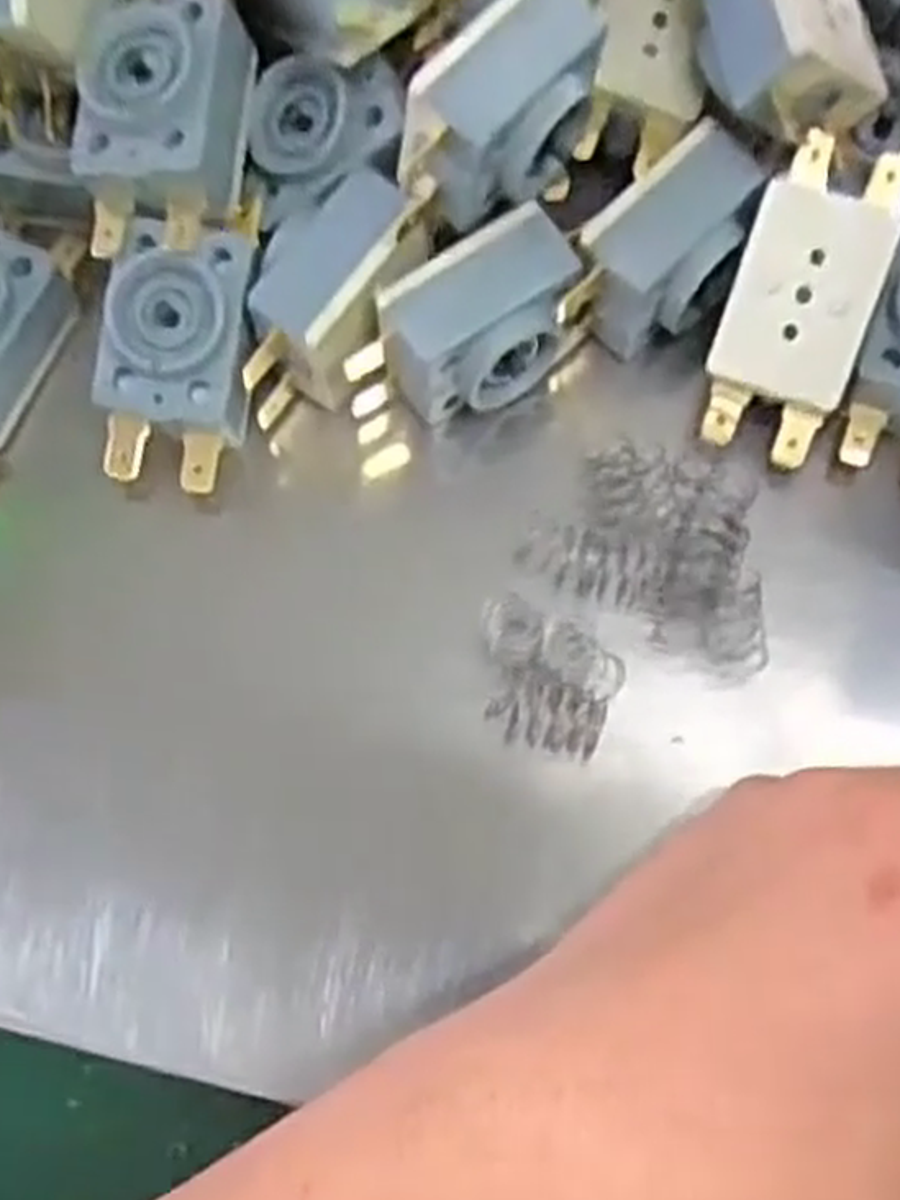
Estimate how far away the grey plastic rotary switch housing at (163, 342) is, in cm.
25.0
